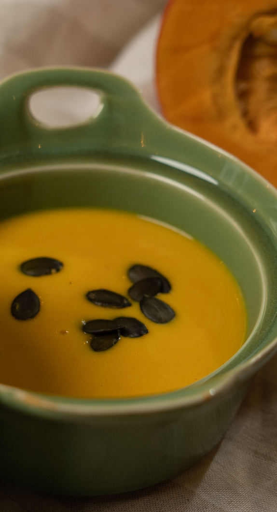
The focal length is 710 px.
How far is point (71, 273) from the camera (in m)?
0.22
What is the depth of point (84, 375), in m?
0.18
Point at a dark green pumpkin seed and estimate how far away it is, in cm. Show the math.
Pixel: (107, 299)
Opposite edges: (86, 294), (131, 305)
Span in pixels = sqrt((131 - 86)^2 + (305 - 294)^2) = 46 px
Actual span ≈ 1.4 cm
Depth = focal length * actual span / span in pixels = 710 * 1.4 / 46 = 21.6 cm
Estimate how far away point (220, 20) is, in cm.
26.6
